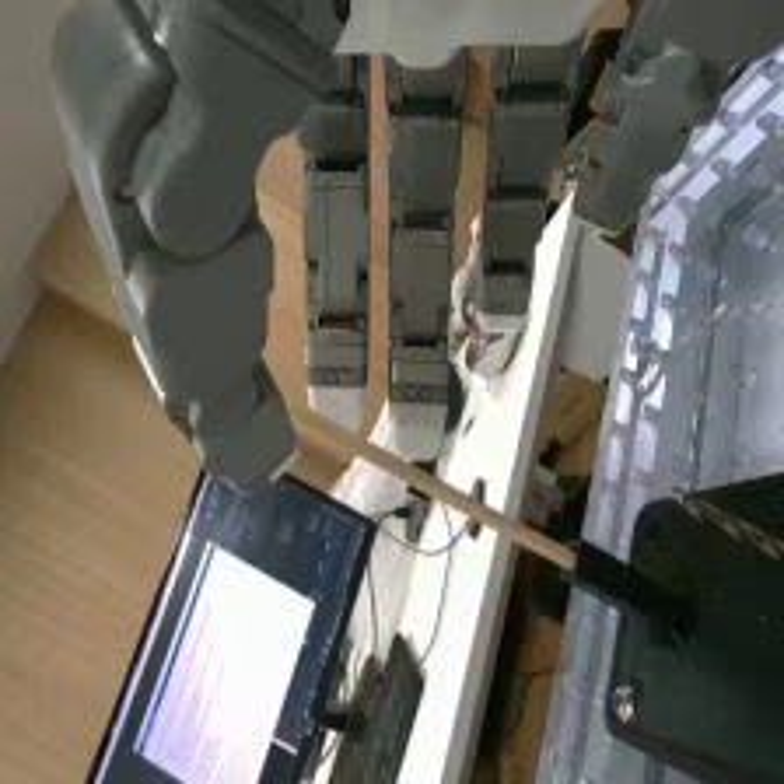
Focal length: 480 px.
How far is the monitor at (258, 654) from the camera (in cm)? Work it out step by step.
True size ≈ 32.1 cm
Endpoints: (153, 615), (330, 681)
Apparent size = sqrt((330 - 153)^2 + (681 - 615)^2) = 189 px
Distance = focal length * true size / apparent size = 480 * 32.1 / 189 = 81.5 cm
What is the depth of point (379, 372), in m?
2.567
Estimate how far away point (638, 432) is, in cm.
24.5
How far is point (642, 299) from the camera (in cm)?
28.0
